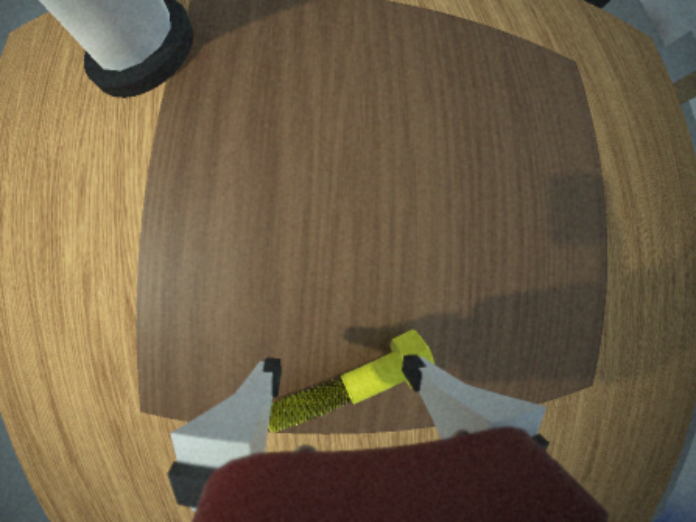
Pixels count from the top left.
To aim the arm at the spot at (212, 100), jog it 3.1 inches left and 5.7 inches up.
The side offset from the fingertips to the bolt works out to 0.4 inches right.
The lateral correction needed for the spot at (109, 382) is to the left.
